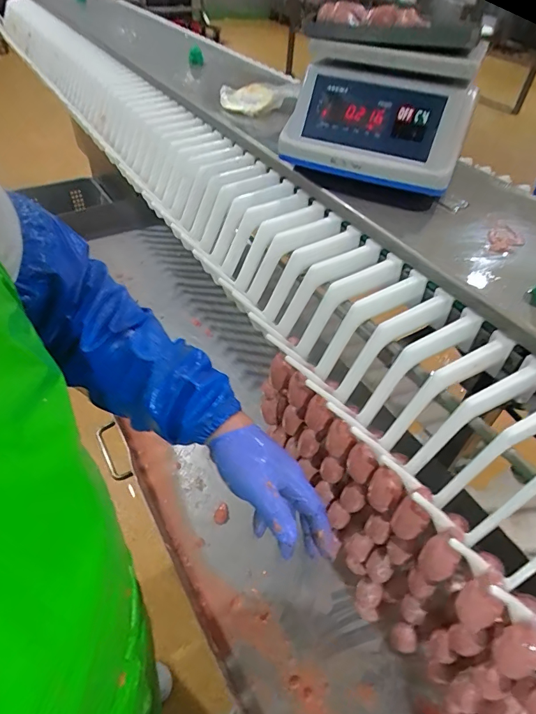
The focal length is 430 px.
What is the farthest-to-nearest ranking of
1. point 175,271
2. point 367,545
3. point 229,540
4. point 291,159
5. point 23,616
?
1. point 175,271
2. point 229,540
3. point 291,159
4. point 367,545
5. point 23,616

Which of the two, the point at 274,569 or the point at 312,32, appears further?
the point at 274,569

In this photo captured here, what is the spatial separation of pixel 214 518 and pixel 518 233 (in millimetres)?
585

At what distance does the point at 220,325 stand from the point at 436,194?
0.58 metres

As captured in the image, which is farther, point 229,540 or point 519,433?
point 229,540

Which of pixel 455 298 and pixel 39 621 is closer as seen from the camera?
pixel 39 621

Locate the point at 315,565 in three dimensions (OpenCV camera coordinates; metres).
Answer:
(0.070, 0.309, 0.632)

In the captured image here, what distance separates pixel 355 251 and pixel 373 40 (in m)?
0.23

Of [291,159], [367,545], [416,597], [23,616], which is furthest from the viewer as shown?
[291,159]

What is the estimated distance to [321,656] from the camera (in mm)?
555

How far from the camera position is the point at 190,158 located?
0.69 meters

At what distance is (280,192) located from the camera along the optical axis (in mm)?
614

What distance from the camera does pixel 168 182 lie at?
2.392 ft

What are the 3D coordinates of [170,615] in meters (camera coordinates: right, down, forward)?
(-0.260, 0.686, 1.132)

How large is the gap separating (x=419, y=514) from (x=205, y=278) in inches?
33.09

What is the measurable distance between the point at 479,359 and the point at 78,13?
1.81 metres

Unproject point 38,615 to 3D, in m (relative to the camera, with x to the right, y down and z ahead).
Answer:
(-0.126, 0.143, 0.235)

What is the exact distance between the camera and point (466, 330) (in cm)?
42.3

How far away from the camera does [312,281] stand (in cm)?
52.1

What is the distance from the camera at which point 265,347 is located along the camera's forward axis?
0.94 metres

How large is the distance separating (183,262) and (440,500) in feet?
3.10

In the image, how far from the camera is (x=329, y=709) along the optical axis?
51.3cm

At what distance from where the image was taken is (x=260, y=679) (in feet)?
1.78
